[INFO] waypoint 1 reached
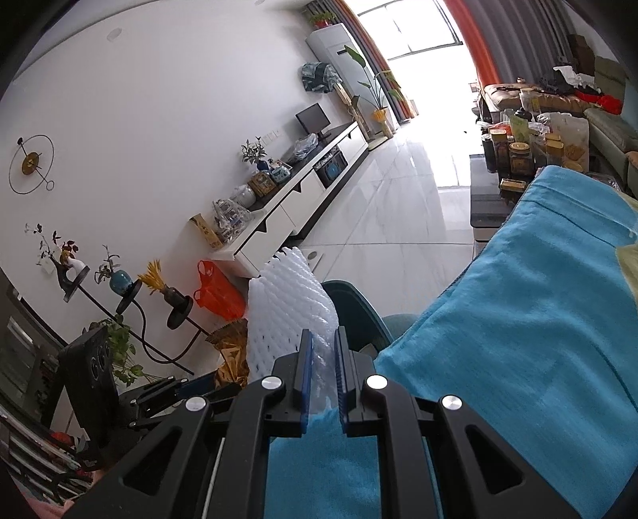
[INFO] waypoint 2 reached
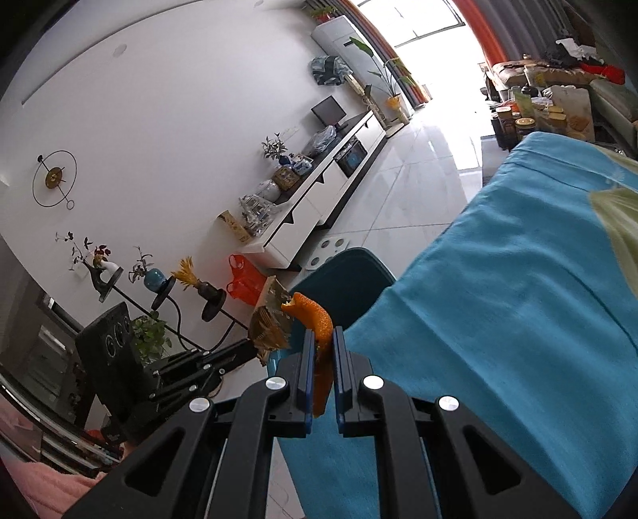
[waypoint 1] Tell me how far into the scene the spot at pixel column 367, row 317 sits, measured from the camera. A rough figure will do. 0.27 metres
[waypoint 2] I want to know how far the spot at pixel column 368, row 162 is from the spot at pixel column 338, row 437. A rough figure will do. 2.45 metres
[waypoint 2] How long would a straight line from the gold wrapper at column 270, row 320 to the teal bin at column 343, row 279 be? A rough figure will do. 0.20 metres
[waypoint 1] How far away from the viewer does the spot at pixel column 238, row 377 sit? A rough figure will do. 0.21 metres
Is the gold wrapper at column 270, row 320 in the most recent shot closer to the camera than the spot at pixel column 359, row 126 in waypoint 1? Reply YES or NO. YES
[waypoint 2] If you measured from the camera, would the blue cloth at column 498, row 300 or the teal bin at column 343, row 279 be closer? the blue cloth
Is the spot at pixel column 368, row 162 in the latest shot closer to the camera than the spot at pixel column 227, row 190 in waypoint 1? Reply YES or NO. NO
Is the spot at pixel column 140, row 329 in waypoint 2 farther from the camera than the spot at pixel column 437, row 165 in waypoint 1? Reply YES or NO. NO
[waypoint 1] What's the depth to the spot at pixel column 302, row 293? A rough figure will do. 0.14 metres
